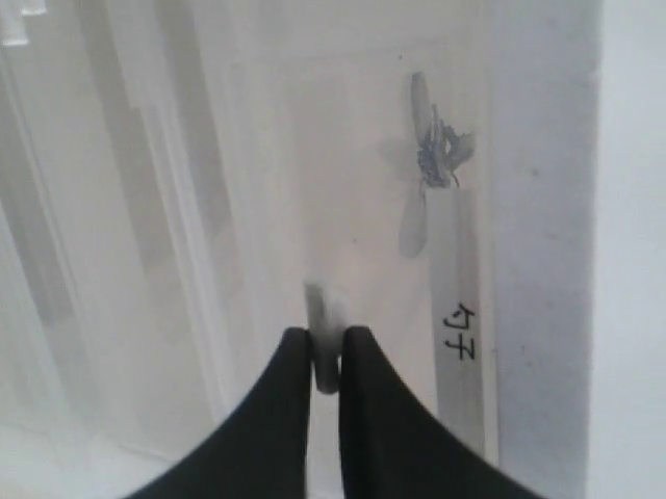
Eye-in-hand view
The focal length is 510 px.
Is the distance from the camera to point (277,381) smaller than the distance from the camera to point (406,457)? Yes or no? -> no
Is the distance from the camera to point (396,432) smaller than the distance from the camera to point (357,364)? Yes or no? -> yes
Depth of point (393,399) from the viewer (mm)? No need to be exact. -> 86 millimetres
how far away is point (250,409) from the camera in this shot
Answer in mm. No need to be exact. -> 81 millimetres
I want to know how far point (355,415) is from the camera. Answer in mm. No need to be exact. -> 81 millimetres
